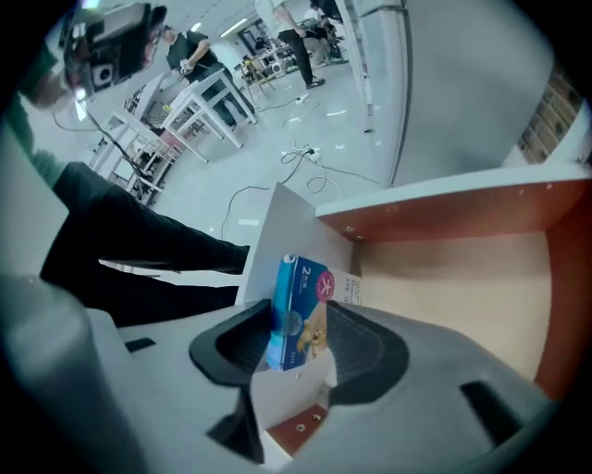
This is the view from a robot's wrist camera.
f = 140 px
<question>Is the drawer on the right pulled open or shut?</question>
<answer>The drawer is pulled open.</answer>
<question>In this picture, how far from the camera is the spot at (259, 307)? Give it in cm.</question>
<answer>about 9.5 centimeters</answer>
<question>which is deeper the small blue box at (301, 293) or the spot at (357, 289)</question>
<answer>the spot at (357, 289)</answer>
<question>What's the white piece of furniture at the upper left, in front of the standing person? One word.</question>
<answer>Table</answer>
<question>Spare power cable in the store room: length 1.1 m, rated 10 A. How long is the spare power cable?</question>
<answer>1.1 m</answer>
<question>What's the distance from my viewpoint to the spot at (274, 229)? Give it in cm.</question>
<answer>about 11.7 centimeters</answer>
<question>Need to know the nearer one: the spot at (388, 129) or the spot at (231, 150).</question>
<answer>the spot at (388, 129)</answer>
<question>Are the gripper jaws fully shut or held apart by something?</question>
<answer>Held apart, gripping a box</answer>
